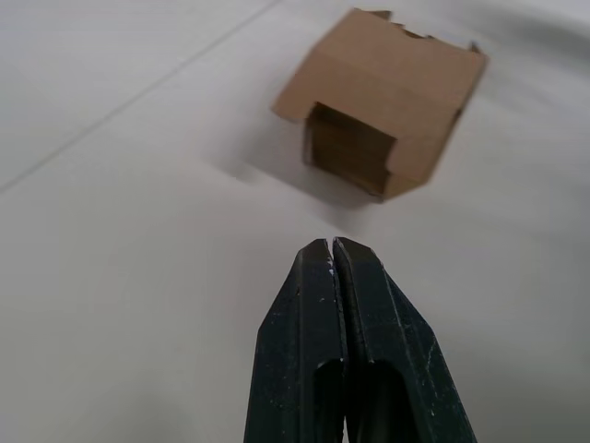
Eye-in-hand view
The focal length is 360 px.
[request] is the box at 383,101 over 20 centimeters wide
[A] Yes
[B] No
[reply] [B] No
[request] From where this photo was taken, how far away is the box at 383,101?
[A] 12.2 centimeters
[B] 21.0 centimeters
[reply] [B] 21.0 centimeters
